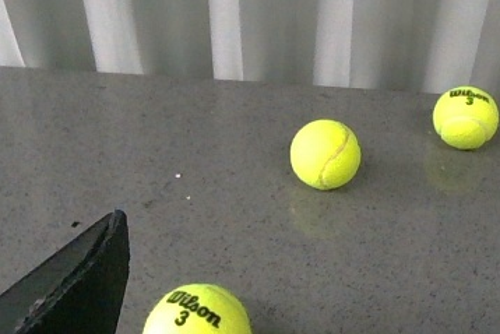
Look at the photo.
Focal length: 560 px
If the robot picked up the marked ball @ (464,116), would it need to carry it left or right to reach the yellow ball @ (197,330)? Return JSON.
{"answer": "left"}

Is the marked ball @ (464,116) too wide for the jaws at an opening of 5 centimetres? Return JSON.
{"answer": true}

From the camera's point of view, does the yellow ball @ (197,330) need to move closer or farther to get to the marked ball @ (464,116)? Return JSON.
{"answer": "farther"}

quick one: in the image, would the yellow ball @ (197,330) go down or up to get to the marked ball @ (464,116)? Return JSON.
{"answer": "up"}

